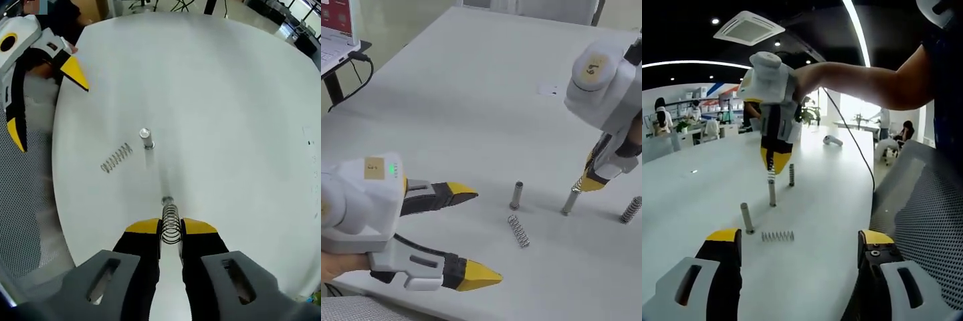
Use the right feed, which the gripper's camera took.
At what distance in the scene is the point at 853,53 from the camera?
3182mm

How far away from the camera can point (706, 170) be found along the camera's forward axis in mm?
451

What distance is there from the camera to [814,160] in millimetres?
584

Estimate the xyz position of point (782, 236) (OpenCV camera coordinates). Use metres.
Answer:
(-0.034, 0.125, 0.208)

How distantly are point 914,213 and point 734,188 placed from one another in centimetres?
40.6

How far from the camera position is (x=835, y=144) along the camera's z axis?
88.0cm

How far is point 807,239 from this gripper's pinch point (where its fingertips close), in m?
0.111

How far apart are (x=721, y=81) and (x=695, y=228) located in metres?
5.704

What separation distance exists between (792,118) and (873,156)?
56.7 centimetres

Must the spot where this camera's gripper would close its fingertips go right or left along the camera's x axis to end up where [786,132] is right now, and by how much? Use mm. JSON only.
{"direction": "left", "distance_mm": 31}

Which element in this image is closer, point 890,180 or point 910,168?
point 910,168

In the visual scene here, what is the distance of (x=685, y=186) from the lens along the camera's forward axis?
1.083ft

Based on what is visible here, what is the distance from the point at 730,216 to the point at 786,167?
283mm

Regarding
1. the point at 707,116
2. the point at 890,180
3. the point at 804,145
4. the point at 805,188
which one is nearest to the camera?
the point at 890,180

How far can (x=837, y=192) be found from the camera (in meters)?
0.342

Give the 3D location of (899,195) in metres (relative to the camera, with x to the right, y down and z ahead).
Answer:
(0.197, 0.068, 0.232)

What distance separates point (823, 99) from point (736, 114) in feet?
9.995

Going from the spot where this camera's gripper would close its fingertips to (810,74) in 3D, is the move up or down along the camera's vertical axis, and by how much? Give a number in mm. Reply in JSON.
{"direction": "up", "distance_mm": 214}

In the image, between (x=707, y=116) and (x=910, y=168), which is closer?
(x=910, y=168)

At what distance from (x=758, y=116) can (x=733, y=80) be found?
4.398m

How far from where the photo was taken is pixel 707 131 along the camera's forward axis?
92.01 inches

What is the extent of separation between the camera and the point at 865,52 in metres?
2.629

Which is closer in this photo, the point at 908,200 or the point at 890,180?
the point at 908,200

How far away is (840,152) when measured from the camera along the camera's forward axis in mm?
697

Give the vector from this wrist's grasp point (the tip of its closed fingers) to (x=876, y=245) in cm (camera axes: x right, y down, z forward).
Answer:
(4.4, -0.7, -4.1)

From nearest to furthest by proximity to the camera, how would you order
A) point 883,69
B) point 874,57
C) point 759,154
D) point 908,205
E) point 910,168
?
point 908,205 < point 883,69 < point 910,168 < point 759,154 < point 874,57

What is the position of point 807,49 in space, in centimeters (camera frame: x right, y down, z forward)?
(13.5, -321.4, 318.5)
